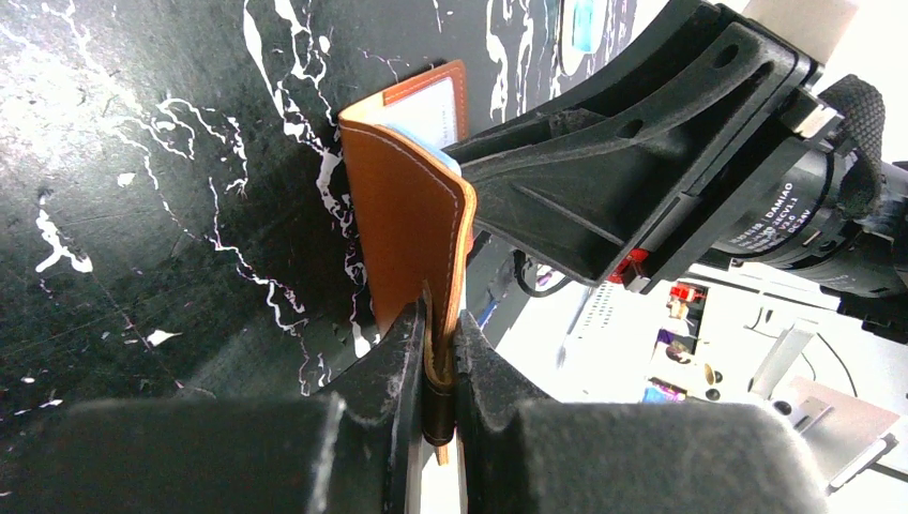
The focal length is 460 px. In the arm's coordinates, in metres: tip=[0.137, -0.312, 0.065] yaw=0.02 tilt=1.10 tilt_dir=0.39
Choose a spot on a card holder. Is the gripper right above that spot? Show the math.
Card holder: at (412, 214)
Spot straight below the gripper: (315, 274)
Offset right in the image: about 0.005 m
Offset up in the image: about 0.032 m
Image right, in the arm's axes = (cos(yaw), sin(yaw)) = (cos(0.02), sin(0.02)) = (1.000, 0.020)
Image up, in the arm's axes = (-sin(yaw), cos(yaw)) = (-0.020, 1.000)
Move = offset right * image right + offset up * image up = 0.005 * (1.000, 0.020) + 0.032 * (-0.020, 1.000) = (0.004, 0.032) m
Goal = tip + move = (0.137, -0.312) + (0.004, 0.032) = (0.141, -0.280) m
Distance to move = sqrt(0.004^2 + 0.032^2) = 0.032 m
Lined up (within 0.02 m)? 0.032 >= 0.02, so no
